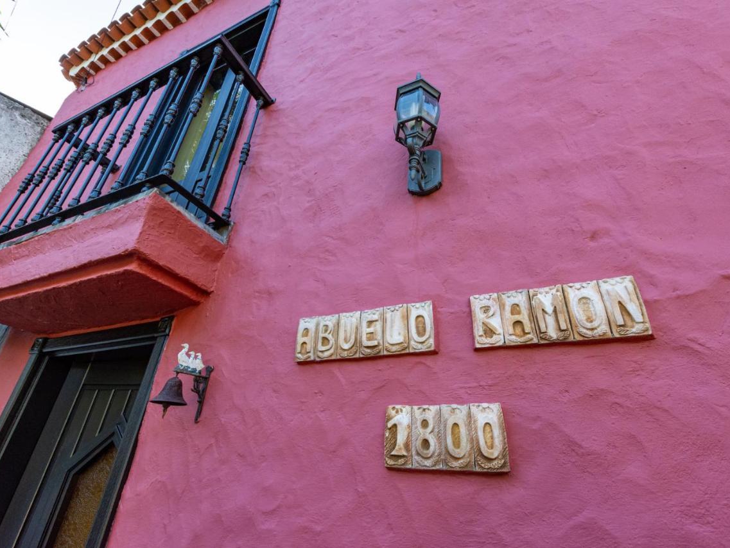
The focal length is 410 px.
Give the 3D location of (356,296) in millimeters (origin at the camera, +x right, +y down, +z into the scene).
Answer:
(-36, 97, 1762)

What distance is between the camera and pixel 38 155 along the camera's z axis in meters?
4.59

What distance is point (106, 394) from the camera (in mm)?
2676

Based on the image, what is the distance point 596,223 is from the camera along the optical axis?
144 cm

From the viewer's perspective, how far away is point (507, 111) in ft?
6.02

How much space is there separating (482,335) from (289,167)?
1.56 metres

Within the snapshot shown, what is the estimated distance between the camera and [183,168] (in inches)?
124

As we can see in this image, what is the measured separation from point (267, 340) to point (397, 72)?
164cm

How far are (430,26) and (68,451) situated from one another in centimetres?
344

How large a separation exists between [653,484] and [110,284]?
2.32 metres

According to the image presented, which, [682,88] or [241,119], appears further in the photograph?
[241,119]

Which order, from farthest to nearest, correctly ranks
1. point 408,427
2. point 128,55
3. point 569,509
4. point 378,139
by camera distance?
point 128,55 > point 378,139 > point 408,427 > point 569,509

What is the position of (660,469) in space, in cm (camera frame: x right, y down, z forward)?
(78, 51, 107)

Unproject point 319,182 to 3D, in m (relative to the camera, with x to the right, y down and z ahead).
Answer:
(-0.25, -0.50, 2.22)

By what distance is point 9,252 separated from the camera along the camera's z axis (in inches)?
96.7

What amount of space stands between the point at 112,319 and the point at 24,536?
4.59ft

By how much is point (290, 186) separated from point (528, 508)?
6.15ft

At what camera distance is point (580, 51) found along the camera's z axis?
1.82 metres

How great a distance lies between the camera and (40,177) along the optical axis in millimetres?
2951

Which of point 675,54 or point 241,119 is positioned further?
point 241,119

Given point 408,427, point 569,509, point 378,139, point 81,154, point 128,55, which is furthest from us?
point 128,55

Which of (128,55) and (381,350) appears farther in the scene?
(128,55)

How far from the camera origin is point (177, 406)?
194 cm
